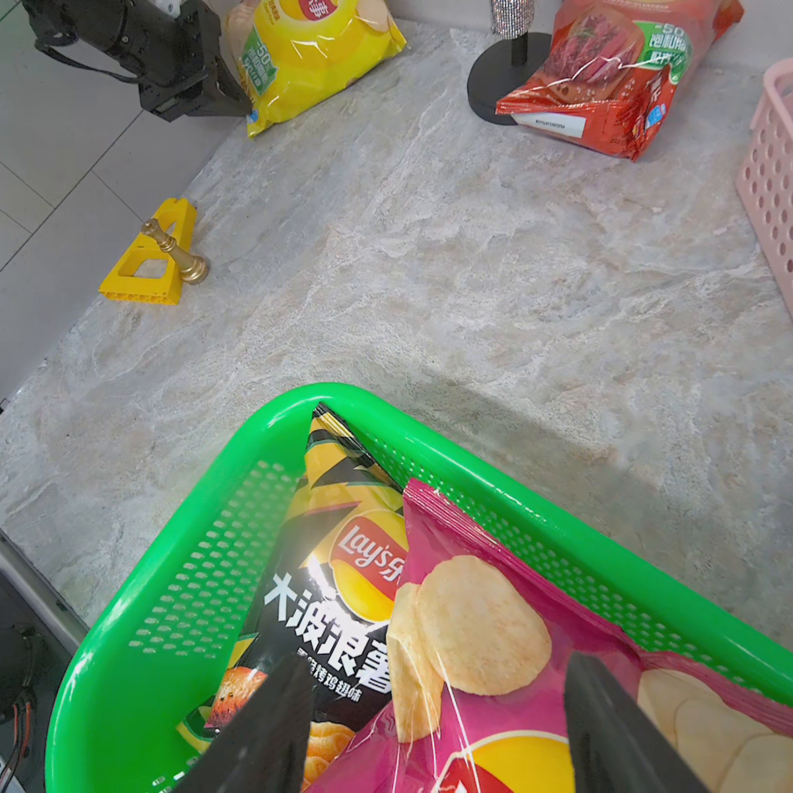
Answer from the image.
If the hand sits mid-frame, which side of it, right or left, has less room to spare because of the red bag at pixel 626,51?
right
What sign is the red bag at pixel 626,51's horizontal offset from centre if rightward counts as positive, negative or positive?
positive
